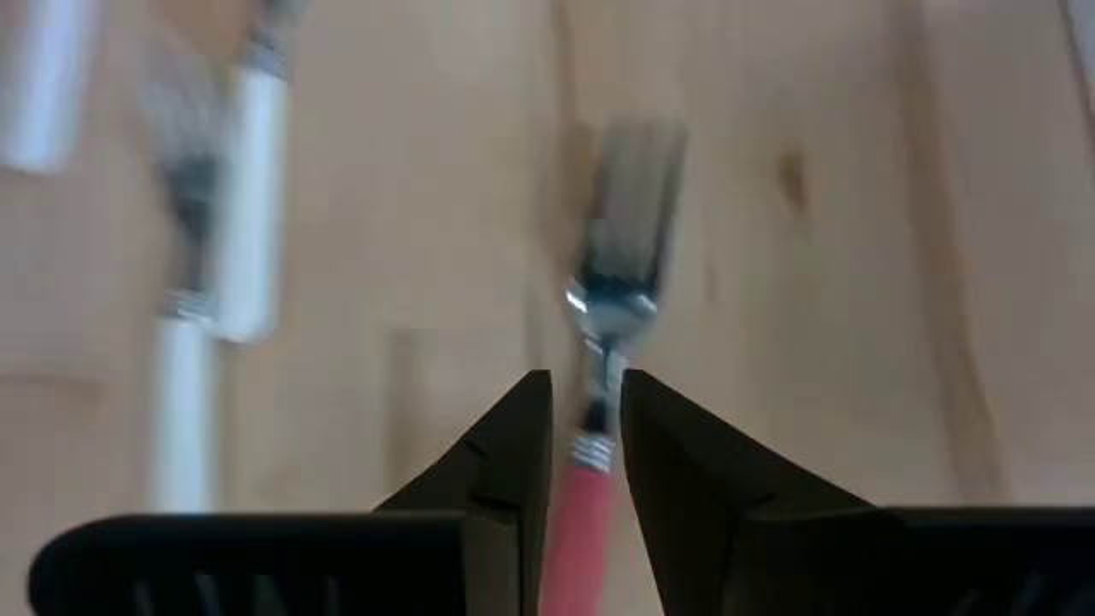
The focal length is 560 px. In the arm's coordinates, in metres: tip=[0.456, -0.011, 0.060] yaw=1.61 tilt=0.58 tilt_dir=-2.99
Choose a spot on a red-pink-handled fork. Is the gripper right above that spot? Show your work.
Red-pink-handled fork: at (591, 325)
Where the gripper would land: (594, 406)
Offset right in the picture: about -0.001 m
Offset up in the picture: about 0.024 m
Picture right, in the arm's axes = (cos(yaw), sin(yaw)) = (cos(1.61), sin(1.61)) = (-0.039, 0.999)
Picture up, in the arm's axes = (-sin(yaw), cos(yaw)) = (-0.999, -0.039)
Move = offset right * picture right + offset up * picture up = -0.001 * (-0.039, 0.999) + 0.024 * (-0.999, -0.039) = (-0.024, -0.002) m
Target = tip + move = (0.456, -0.011) + (-0.024, -0.002) = (0.432, -0.013) m
Distance to move = sqrt((-0.024)^2 + (-0.002)^2) = 0.024 m
Lined up (within 0.02 m)? 0.024 >= 0.02, so no
